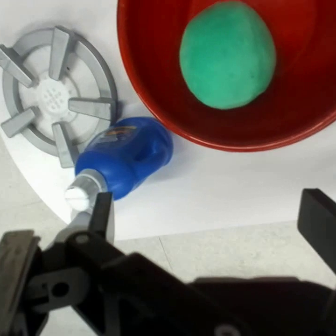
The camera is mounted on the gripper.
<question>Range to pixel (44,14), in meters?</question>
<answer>Roughly 0.338 m.</answer>
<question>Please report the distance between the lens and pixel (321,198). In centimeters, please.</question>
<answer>Roughly 15.0 cm.</answer>
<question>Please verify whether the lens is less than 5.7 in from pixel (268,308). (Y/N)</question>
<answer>Y.</answer>
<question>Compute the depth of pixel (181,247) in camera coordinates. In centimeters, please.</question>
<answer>Roughly 96.1 cm.</answer>
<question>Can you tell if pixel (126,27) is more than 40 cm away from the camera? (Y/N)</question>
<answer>N.</answer>
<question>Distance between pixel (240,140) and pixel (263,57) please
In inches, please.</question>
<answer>Roughly 2.2 in.</answer>
